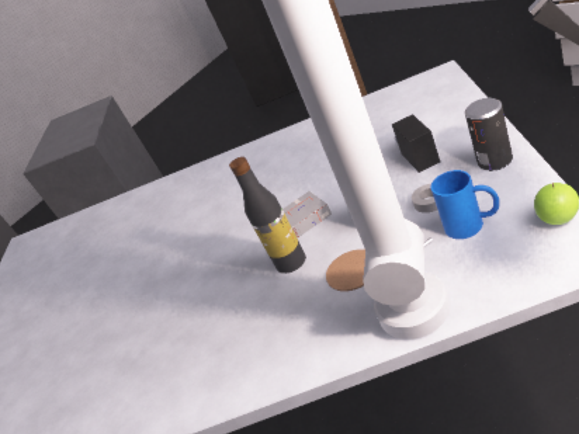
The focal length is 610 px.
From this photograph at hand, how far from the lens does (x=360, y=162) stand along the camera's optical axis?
2.398 ft

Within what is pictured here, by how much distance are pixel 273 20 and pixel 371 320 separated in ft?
1.63

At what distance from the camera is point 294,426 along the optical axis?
1892 mm

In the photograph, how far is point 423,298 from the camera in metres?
0.88

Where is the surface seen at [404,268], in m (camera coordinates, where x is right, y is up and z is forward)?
(0.153, -0.069, 0.809)

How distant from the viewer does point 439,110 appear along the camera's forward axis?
134.9cm

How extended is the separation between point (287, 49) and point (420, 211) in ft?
1.73

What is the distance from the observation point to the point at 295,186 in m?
1.33

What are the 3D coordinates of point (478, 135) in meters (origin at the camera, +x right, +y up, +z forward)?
(0.336, 0.145, 1.068)

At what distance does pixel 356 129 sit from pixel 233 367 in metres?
0.47

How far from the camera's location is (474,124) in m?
1.06

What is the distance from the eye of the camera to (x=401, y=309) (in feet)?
2.89

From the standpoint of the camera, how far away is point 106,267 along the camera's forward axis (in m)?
1.38

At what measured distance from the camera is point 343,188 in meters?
0.77

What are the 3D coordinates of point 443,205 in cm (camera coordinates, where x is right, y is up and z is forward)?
(24.8, 1.8, 97.3)
